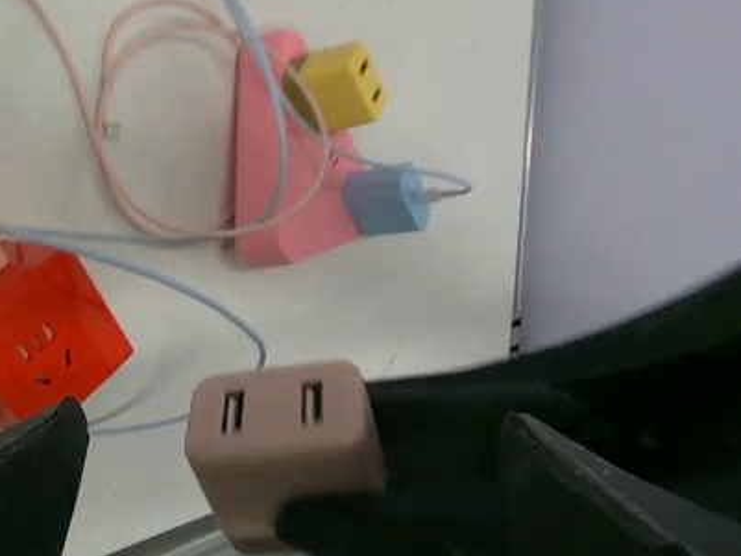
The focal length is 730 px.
Cutting away the image from the bottom up, is the plug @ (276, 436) gone before the yellow cube @ (342, 76)? yes
If the yellow cube @ (342, 76) and the plug were lined up directly in front of the lens without changing how far each is from it, which would stay fully visible, the plug or the yellow cube @ (342, 76)? the plug
